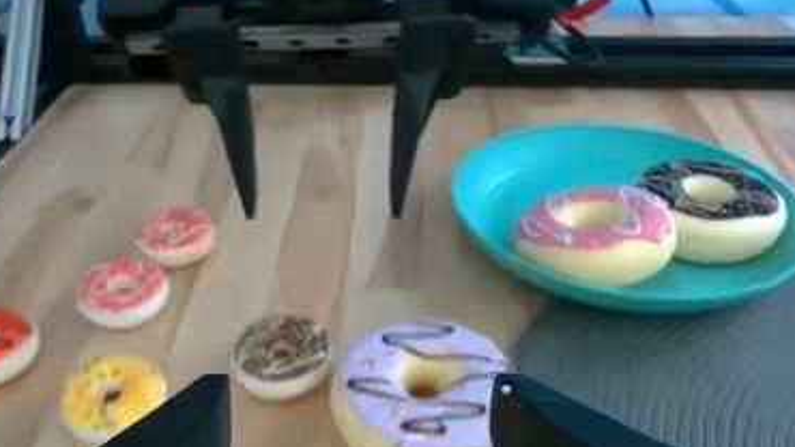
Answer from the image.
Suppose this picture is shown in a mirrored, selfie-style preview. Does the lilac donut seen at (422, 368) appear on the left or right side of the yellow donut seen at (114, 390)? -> left
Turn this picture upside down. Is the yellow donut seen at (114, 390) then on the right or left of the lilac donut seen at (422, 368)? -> right
